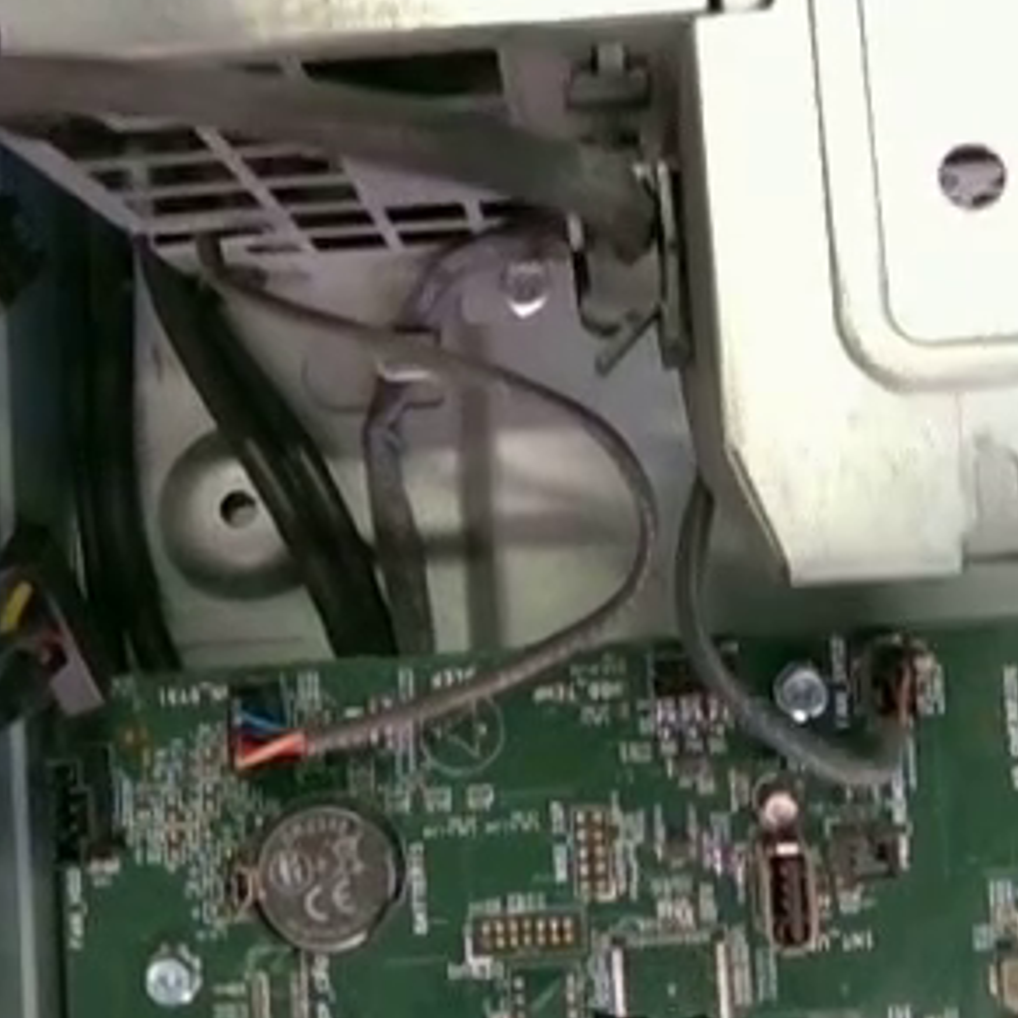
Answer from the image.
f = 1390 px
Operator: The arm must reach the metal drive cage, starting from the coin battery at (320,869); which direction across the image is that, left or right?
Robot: right
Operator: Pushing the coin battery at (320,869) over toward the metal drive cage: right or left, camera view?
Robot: right
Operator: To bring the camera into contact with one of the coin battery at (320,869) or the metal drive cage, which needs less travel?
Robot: the metal drive cage
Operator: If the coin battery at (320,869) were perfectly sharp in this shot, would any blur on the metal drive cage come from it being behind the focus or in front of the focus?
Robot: in front of the focus
